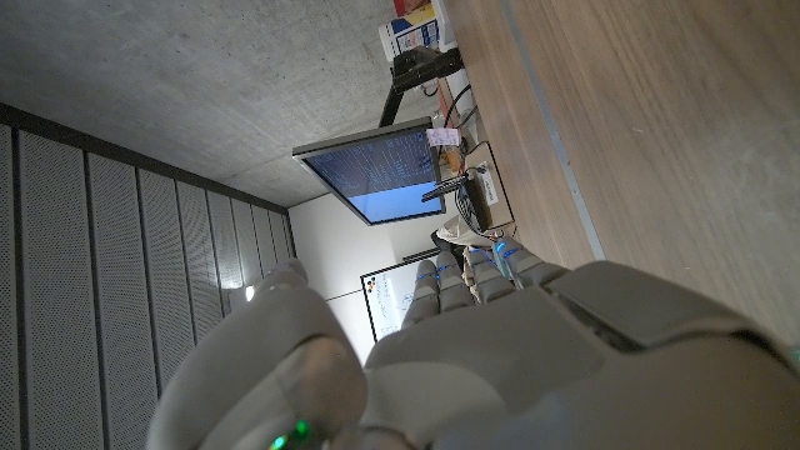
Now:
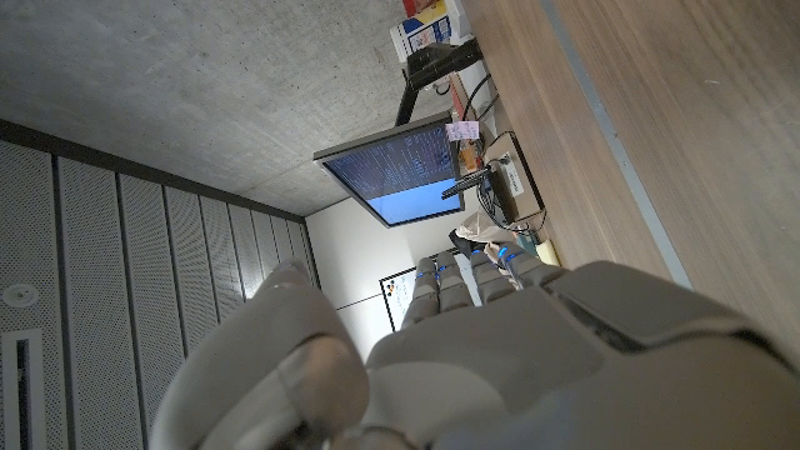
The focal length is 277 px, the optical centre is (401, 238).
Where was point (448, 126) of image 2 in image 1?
[428, 132]
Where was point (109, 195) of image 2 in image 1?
[75, 175]
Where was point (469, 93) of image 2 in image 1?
[453, 98]
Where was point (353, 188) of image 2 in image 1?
[334, 185]
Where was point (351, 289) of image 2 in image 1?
[332, 284]
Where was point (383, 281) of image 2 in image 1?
[364, 278]
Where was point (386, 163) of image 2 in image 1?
[368, 163]
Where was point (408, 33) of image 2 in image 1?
[396, 33]
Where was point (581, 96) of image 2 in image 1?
[542, 122]
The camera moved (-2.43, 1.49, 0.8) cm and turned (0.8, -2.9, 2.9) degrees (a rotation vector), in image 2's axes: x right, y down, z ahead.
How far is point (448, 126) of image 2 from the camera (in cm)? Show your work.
Match in image 1: (428, 132)
Lens distortion: small, but non-square pixels can throw off triangulation
Depth ≈ 66.8 cm
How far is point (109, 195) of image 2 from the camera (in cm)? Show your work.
Match in image 1: (75, 175)
Lens distortion: small
Without the rotation = (75, 175) rotated by (-0.8, 2.9, -2.9) degrees = (105, 198)
Shift in x = 105 - 109 = -4 px, too small to triangulate
Depth ≈ 123.9 cm
